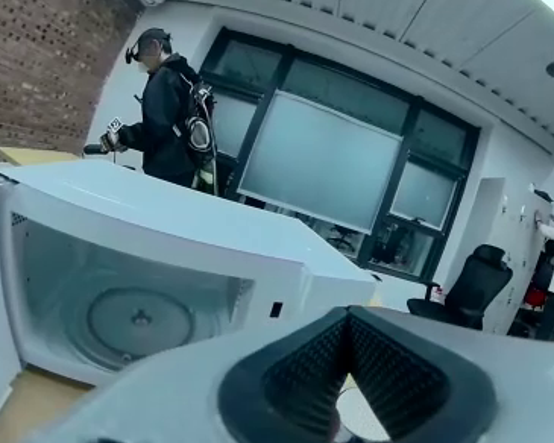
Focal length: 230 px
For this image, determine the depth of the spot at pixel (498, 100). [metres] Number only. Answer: 1.62
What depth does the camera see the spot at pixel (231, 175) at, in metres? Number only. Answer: 2.61
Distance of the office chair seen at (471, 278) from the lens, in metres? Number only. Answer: 1.46
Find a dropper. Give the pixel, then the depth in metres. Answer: Dropper not visible.
